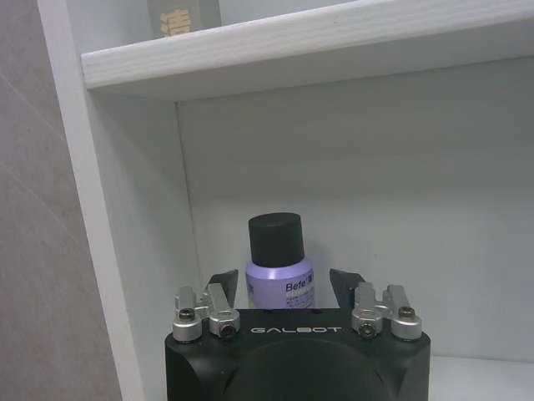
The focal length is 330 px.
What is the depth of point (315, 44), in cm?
14.0
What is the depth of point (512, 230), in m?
0.213
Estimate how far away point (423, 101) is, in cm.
21.0
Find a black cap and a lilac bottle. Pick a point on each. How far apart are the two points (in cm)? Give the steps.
Black cap: pixel (277, 246), depth ≈ 19.0 cm
Lilac bottle: pixel (279, 271), depth ≈ 19.1 cm
Offset in the image plane ≈ 1.5 cm
Depth offset = 19.1 - 19.0 = 0.1 cm
Total distance = √(offset in the image plane² + depth offset²) = √(1.5² + 0.1²) = 1.5 cm
